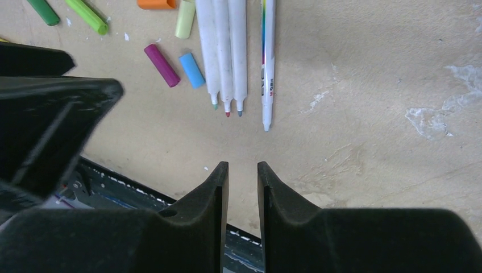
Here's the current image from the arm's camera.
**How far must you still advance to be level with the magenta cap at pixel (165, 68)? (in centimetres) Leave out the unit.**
11.2

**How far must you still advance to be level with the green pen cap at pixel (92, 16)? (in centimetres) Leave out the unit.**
14.5

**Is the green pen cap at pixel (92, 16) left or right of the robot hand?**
left

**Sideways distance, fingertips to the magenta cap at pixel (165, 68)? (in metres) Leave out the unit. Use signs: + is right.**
-0.073

